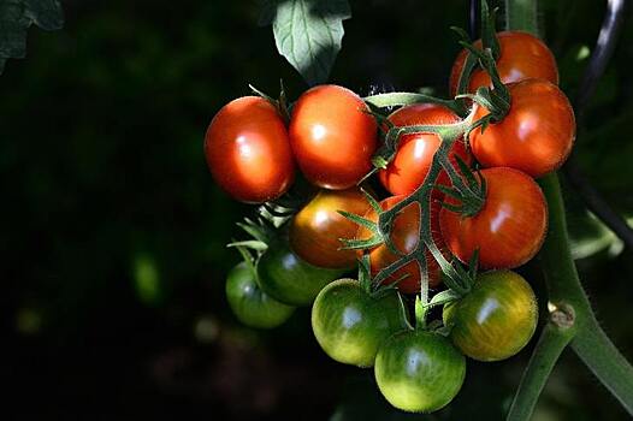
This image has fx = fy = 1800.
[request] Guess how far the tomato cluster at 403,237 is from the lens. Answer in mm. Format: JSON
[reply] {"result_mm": 555}
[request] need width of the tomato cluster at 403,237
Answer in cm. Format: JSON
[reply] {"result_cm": 11.8}
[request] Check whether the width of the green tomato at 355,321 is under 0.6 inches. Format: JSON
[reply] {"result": false}
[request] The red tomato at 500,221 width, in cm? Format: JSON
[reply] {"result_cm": 3.2}
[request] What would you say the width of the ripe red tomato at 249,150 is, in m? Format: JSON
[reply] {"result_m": 0.026}
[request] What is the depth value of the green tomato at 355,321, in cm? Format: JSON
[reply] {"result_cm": 55.6}
